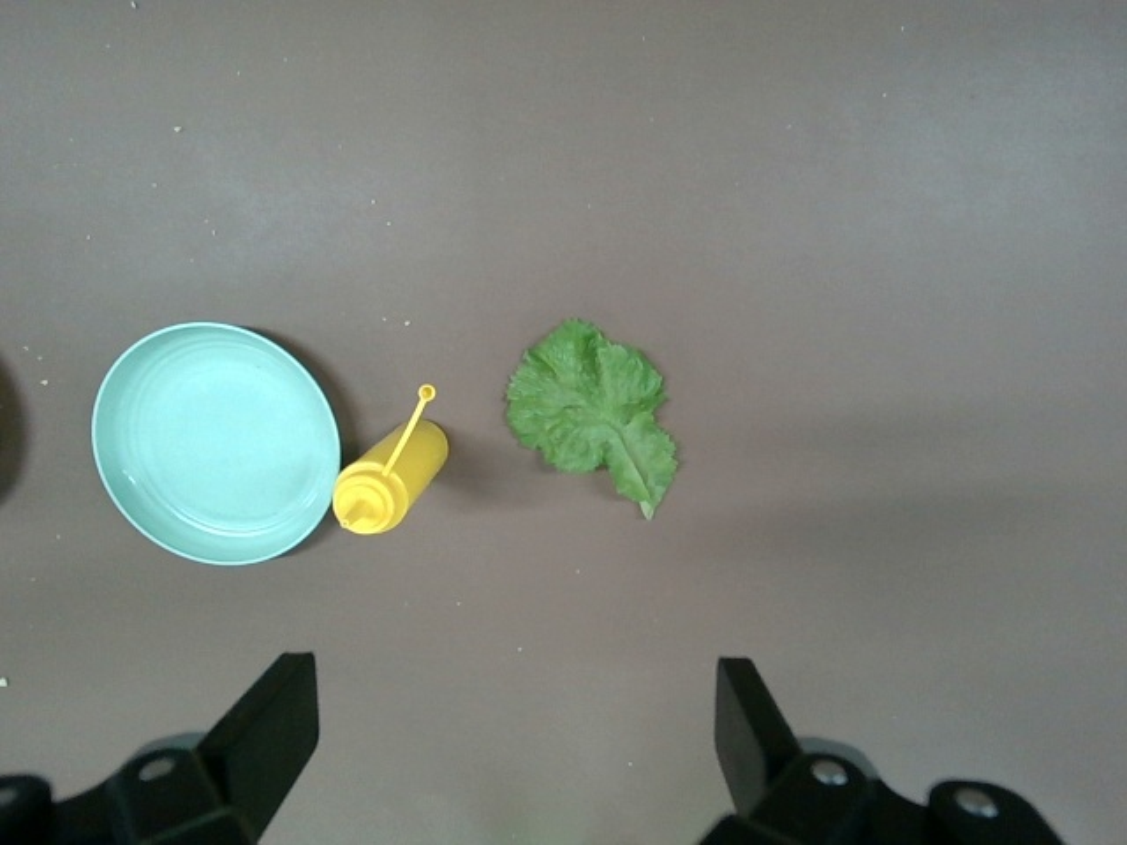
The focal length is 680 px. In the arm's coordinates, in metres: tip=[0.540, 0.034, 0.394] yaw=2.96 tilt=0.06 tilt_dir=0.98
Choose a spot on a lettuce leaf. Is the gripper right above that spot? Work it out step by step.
Lettuce leaf: pixel (585, 395)
Spot straight below the gripper: (561, 417)
Gap right in the picture: about 0.019 m
Gap up in the picture: about 0.018 m
Picture right, in the arm's axes = (cos(yaw), sin(yaw)) = (cos(2.96), sin(2.96)) = (-0.984, 0.181)
Picture up, in the arm's axes = (-sin(yaw), cos(yaw)) = (-0.181, -0.984)
Move = gap right * picture right + gap up * picture up = 0.019 * (-0.984, 0.181) + 0.018 * (-0.181, -0.984) = (-0.022, -0.014) m
Target = tip + move = (0.540, 0.034) + (-0.022, -0.014) = (0.518, 0.020) m
Length of the move = sqrt((-0.022)^2 + (-0.014)^2) = 0.026 m
Lined up (within 0.02 m)? 0.026 >= 0.02, so no
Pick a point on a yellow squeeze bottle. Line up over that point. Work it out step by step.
Yellow squeeze bottle: pixel (377, 488)
Spot straight below the gripper: (561, 417)
Gap right in the picture: about -0.107 m
Gap up in the picture: about -0.019 m
Picture right, in the arm's axes = (cos(yaw), sin(yaw)) = (cos(2.96), sin(2.96)) = (-0.984, 0.181)
Picture up, in the arm's axes = (-sin(yaw), cos(yaw)) = (-0.181, -0.984)
Move = gap right * picture right + gap up * picture up = -0.107 * (-0.984, 0.181) + (-0.019) * (-0.181, -0.984) = (0.109, -0.001) m
Target = tip + move = (0.540, 0.034) + (0.109, -0.001) = (0.649, 0.033) m
Length of the move = sqrt(0.109^2 + (-0.001)^2) = 0.109 m
Lined up before the move (within 0.02 m)? 0.109 >= 0.02, so no
